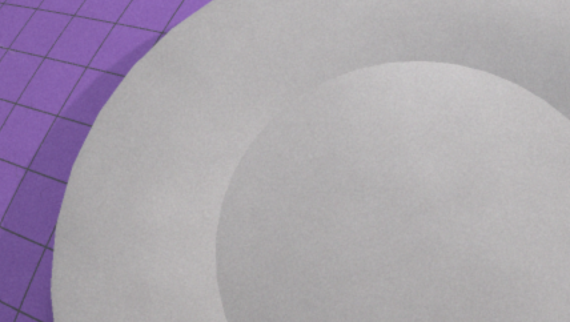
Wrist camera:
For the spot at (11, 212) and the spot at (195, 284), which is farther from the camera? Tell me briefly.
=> The spot at (11, 212) is farther.
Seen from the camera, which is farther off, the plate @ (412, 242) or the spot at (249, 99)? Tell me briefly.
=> The spot at (249, 99) is further.
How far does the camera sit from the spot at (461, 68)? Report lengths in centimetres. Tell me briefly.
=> It's about 21.0 cm away.
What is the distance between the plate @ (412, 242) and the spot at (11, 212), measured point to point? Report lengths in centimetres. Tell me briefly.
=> roughly 15.5 cm
